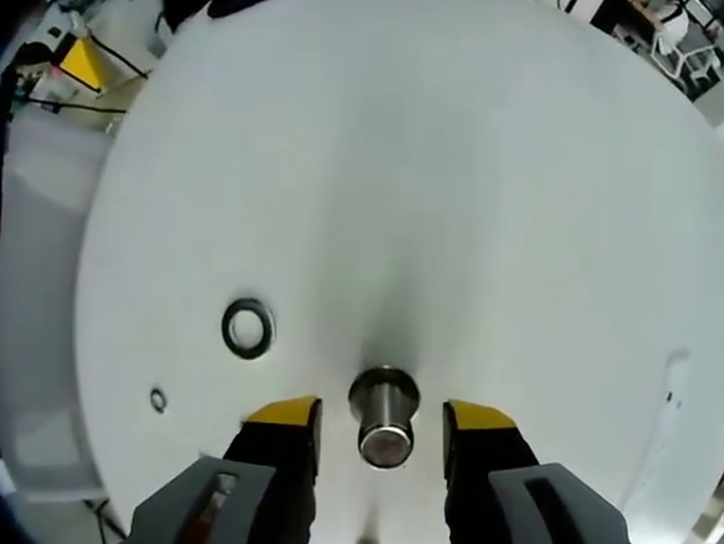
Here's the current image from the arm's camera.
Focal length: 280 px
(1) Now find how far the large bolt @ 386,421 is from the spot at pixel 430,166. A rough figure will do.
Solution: Approx. 14 centimetres
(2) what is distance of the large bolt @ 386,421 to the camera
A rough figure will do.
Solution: Approx. 8 centimetres
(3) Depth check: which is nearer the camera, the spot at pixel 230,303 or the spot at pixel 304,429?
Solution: The spot at pixel 304,429
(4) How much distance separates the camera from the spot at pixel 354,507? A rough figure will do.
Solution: Approx. 13 centimetres
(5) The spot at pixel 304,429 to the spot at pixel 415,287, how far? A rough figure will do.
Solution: Approx. 9 centimetres
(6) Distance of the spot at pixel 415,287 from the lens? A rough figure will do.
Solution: Approx. 15 centimetres
